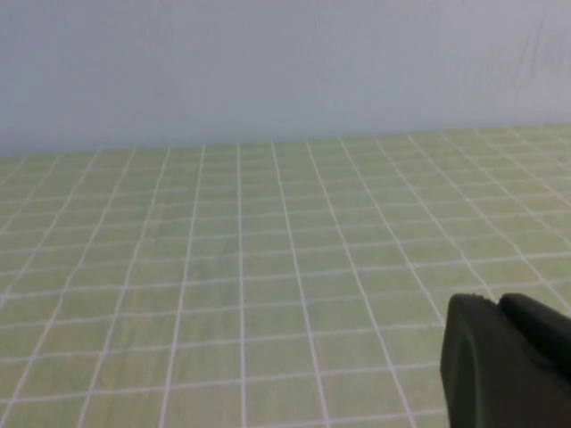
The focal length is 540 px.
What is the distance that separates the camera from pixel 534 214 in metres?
0.502

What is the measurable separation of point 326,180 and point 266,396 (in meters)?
0.318

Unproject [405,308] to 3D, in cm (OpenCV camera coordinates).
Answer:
(8.9, 6.4, 39.1)

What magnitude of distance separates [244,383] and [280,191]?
283 millimetres

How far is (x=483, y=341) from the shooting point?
0.296 feet

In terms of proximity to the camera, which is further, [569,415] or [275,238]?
[275,238]

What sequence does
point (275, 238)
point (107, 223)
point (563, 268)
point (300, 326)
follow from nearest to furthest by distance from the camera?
point (300, 326) < point (563, 268) < point (275, 238) < point (107, 223)

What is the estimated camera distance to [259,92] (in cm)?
69.1

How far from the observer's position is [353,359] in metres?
0.350

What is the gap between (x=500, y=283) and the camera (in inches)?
16.23

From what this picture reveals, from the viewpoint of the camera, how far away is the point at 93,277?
0.455m

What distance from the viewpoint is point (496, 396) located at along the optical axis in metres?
0.075

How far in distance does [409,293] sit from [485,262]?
0.255 ft

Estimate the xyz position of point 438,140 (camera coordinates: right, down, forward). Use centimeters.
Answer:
(19.8, -10.3, 68.7)

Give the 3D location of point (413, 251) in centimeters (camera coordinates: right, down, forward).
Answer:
(11.2, 2.6, 46.0)

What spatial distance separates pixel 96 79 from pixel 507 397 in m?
0.686

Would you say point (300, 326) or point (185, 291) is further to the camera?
point (185, 291)

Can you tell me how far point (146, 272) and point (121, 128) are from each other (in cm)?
31.8

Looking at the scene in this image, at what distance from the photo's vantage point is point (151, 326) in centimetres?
39.3

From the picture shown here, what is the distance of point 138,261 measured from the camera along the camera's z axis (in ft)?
1.555

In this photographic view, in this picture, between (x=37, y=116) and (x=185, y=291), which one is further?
(x=37, y=116)

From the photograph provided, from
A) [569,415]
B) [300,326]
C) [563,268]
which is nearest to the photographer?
[569,415]

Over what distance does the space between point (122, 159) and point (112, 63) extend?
11.9 cm
